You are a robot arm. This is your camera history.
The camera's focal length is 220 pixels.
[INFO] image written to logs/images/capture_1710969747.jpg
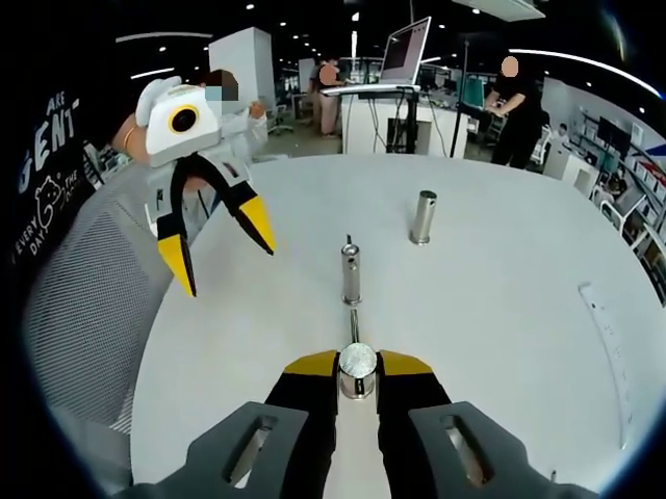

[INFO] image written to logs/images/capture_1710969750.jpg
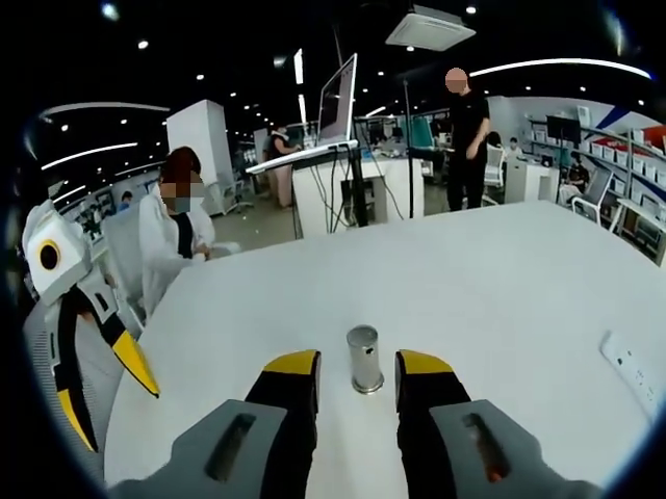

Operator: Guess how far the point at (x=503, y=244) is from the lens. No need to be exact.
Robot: 33cm
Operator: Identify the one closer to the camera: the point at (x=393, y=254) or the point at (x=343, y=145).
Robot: the point at (x=393, y=254)
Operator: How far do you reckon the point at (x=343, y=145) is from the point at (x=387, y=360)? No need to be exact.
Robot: 43cm
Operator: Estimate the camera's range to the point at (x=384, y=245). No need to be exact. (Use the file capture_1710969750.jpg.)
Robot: 37cm
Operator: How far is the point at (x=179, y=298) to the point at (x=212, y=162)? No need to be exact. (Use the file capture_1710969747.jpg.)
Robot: 16cm
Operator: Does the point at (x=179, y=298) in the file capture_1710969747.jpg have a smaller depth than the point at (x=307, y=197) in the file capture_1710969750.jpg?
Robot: yes
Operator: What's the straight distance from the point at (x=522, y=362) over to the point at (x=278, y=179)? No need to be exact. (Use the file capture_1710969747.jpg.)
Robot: 48cm
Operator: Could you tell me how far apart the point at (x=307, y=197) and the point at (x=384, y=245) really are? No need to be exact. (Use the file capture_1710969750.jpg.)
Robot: 145cm
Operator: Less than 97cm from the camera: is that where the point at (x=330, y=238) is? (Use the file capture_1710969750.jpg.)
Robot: yes
